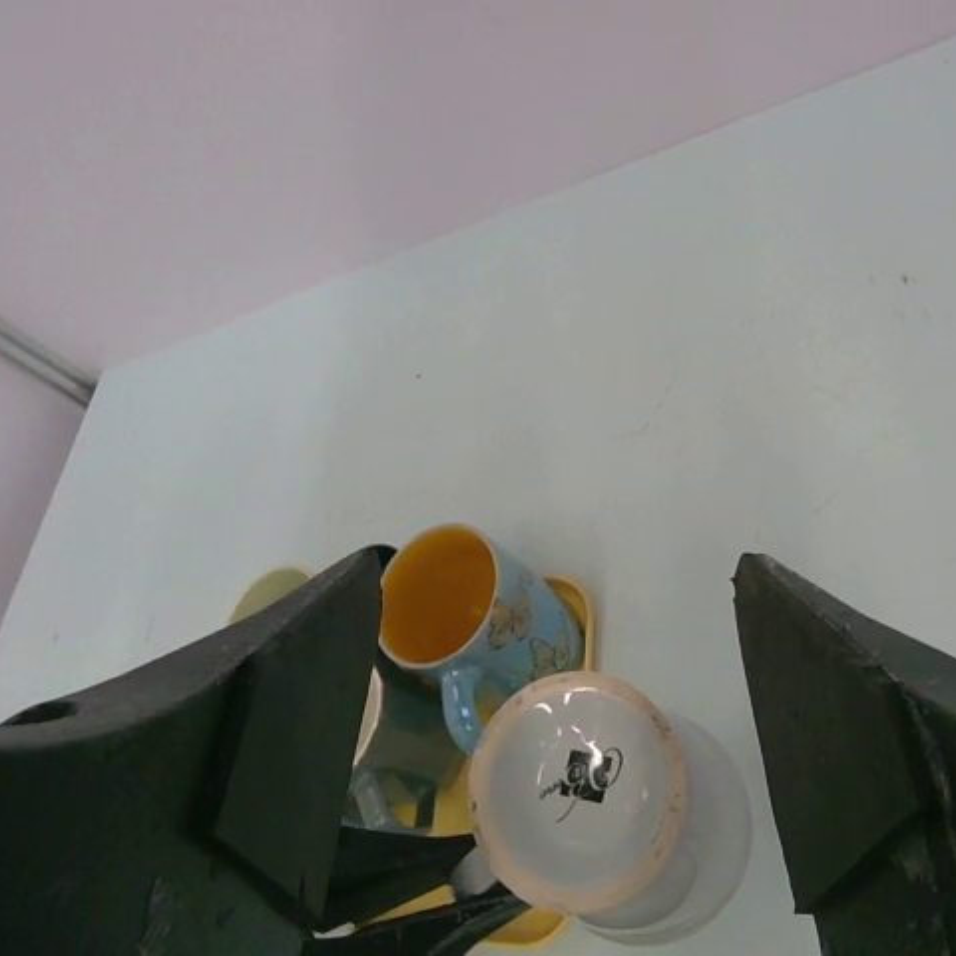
**Question:** Tell me if the fingertips are on the left or right side of the mug seen at [455, 588] as seen in the image.
**Answer:** Right

**Question:** On which side of the handle seen at [463, 717] do the gripper's jaws appear in the photo, left or right?
**Answer:** Right

